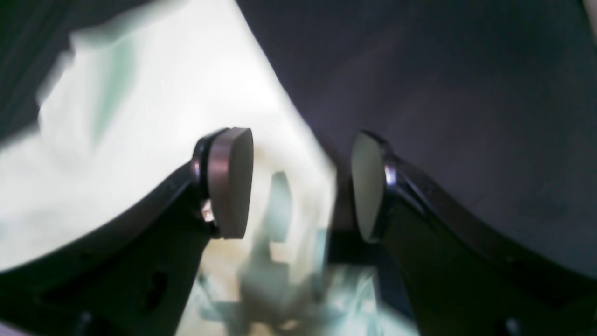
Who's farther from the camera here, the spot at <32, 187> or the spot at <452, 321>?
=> spot at <32, 187>
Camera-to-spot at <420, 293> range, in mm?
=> 73
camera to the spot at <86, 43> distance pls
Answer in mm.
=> 209
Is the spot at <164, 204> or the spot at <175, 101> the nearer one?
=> spot at <164, 204>
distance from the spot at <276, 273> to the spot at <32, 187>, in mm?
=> 207
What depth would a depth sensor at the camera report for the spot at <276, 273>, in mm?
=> 178
